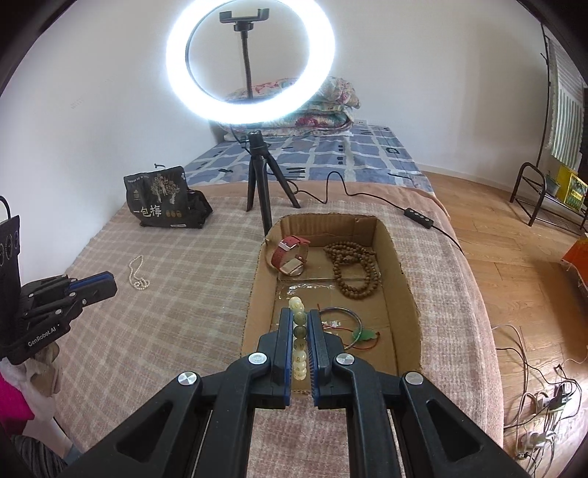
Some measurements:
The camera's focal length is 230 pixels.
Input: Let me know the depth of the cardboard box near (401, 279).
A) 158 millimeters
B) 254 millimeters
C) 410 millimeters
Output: B)
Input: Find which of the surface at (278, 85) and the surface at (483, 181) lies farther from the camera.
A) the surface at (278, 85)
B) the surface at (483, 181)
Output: B)
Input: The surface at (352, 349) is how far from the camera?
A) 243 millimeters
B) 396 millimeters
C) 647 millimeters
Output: A)
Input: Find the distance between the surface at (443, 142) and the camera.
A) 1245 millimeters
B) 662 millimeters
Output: A)
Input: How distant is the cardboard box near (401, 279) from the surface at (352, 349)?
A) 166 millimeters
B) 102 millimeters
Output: B)
